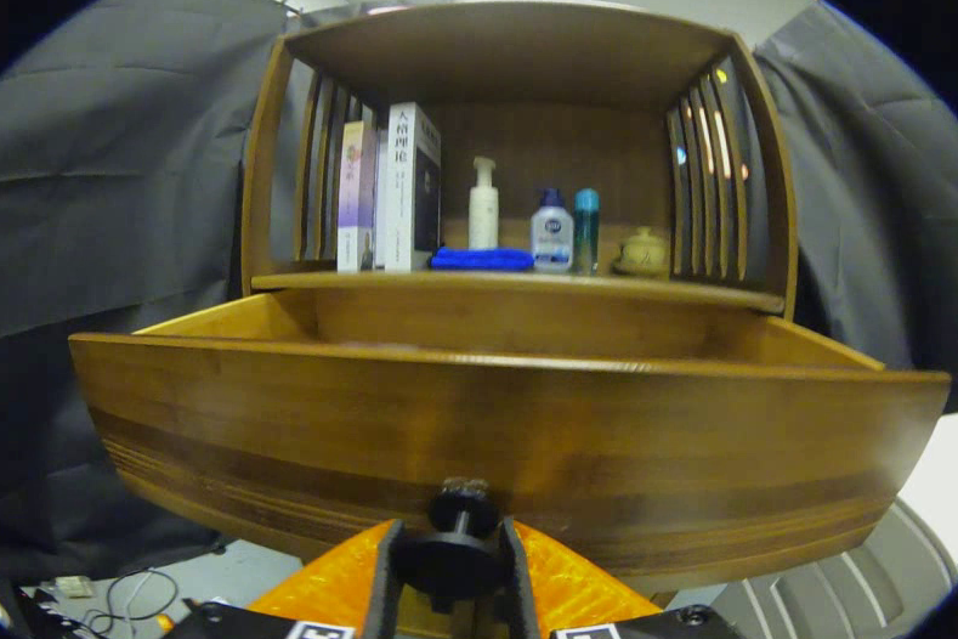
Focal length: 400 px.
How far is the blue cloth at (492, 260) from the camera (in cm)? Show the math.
True span ≈ 13.5 cm
Edges: (430, 260), (533, 260)
Span in the image = 533 - 430 = 103 px
Distance = focal length × true span / span in the image = 400 × 13.5 / 103 = 52.4 cm
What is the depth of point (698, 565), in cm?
14.8
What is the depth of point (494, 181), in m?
0.608
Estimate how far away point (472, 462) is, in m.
0.142
